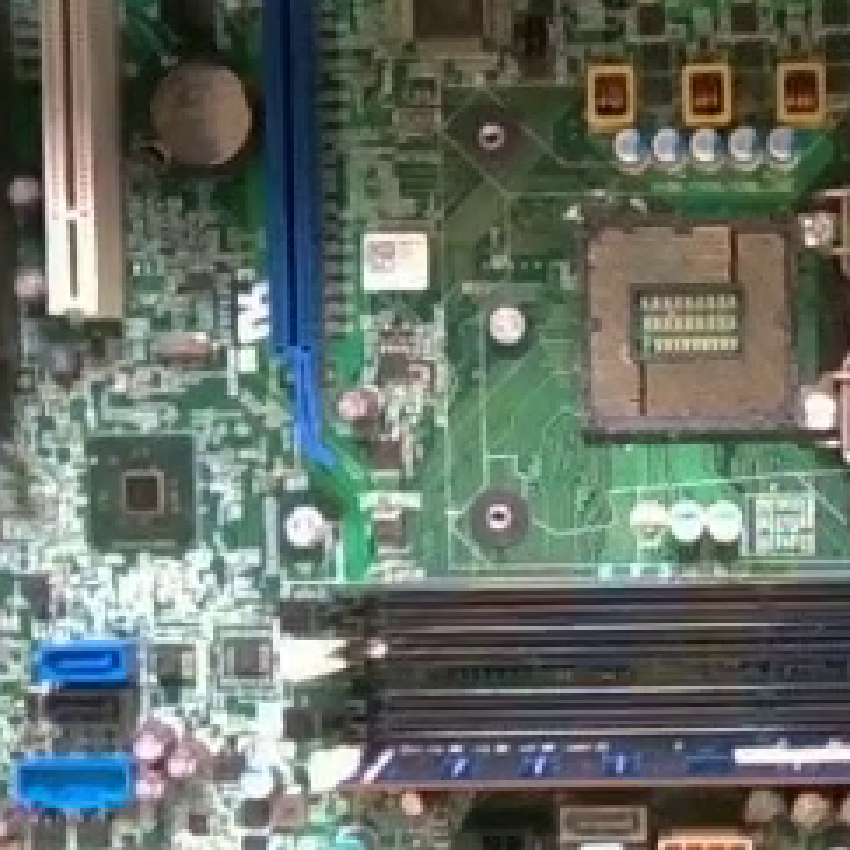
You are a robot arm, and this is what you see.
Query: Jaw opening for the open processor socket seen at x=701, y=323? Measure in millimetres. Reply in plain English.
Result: 41 mm wide.
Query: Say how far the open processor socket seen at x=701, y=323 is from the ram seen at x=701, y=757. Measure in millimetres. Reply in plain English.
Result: 84 mm or so.
